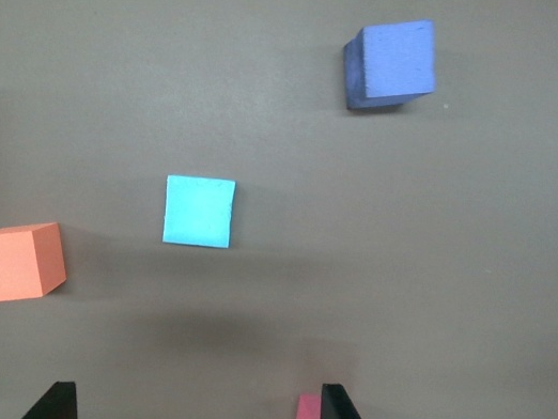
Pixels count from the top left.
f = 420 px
what's the forward distance to the blue block at pixel (390, 56) from the fingertips along the tool axis
Reply in plain English. The gripper's remaining advance to be level with the blue block at pixel (390, 56) is 20 centimeters.
How big a vertical shift, in the gripper frame, aims the gripper at the blue block at pixel (390, 56)? Reply in plain English. In gripper coordinates, the vertical delta from the gripper's pointing axis to the blue block at pixel (390, 56) is 20 centimeters up.
Can you see if the blue block at pixel (390, 56) is left of the fingertips? No
